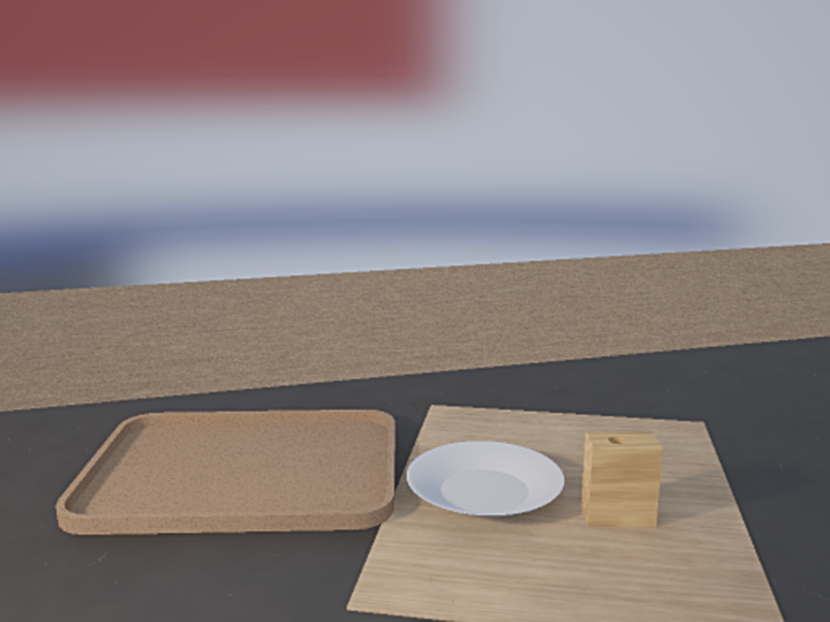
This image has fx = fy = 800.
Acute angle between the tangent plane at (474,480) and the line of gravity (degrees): 90 degrees
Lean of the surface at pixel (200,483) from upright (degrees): 90 degrees
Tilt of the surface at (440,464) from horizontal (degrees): 29 degrees
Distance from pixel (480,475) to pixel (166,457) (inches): 13.4 in
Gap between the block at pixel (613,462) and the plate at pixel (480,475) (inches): 0.7 in
